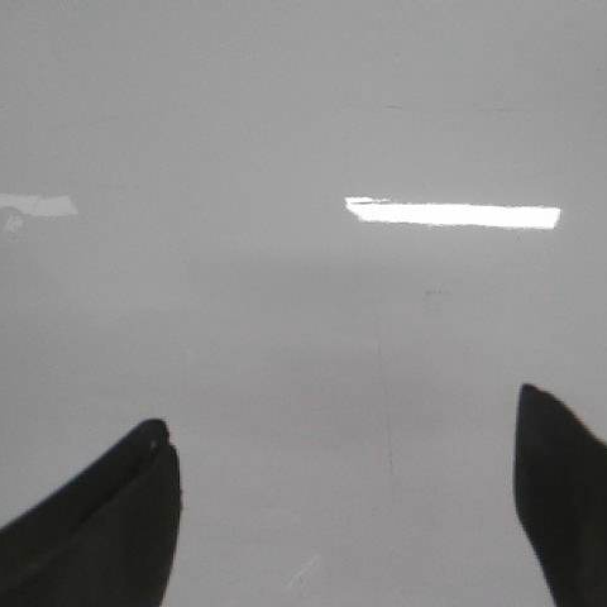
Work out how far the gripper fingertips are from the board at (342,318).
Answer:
The gap from the gripper tips to the board at (342,318) is around 228 millimetres.
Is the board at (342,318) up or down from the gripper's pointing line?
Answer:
To aim directly at the board at (342,318), the end effector must shift, in its own frame, down.
